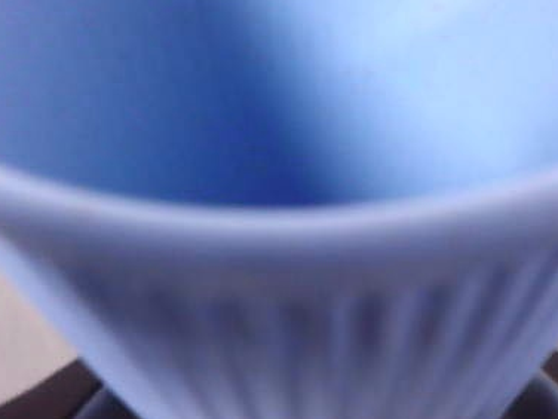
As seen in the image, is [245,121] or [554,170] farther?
[245,121]

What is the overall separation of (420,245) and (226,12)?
0.220ft

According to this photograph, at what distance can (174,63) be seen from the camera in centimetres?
11.8

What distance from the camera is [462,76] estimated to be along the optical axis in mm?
113

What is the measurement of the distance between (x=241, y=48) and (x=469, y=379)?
0.235ft

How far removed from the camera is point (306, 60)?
0.412 ft

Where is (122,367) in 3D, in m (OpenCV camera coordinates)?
(-0.020, 0.020, 0.088)

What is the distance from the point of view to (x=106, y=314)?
3.15 inches

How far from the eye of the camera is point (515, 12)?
100mm

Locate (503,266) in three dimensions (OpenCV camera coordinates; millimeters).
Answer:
(24, 6, 70)

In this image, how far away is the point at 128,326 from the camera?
0.080 m

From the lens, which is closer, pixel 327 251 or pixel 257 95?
pixel 327 251

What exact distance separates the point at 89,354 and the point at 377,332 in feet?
0.135

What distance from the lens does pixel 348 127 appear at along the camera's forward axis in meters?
0.134

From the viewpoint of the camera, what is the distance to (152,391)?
3.48 inches

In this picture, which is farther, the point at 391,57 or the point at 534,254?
the point at 391,57

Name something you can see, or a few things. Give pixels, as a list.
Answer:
- cup (330, 202)
